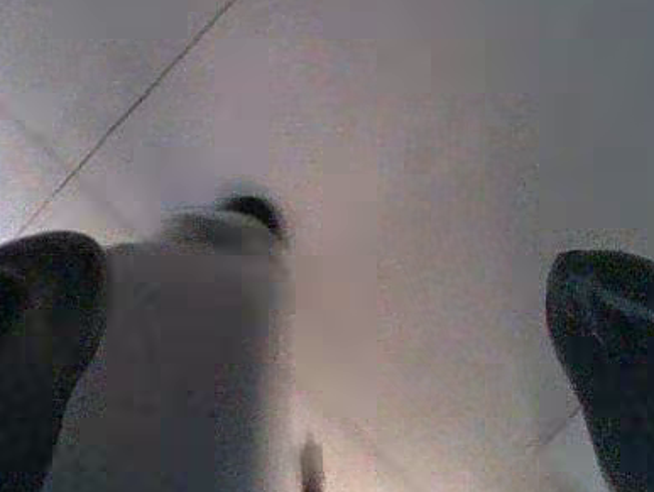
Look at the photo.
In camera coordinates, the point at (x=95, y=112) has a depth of 0.587 metres.
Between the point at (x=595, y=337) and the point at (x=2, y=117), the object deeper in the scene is the point at (x=2, y=117).
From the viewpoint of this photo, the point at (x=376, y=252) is 0.617 metres away.
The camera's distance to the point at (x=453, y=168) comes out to 0.612 metres.
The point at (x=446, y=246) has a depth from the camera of 0.620 metres.
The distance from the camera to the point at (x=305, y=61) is 0.593 metres.
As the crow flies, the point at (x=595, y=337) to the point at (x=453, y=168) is 0.533 metres.
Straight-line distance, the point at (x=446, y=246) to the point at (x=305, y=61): 0.205 metres.
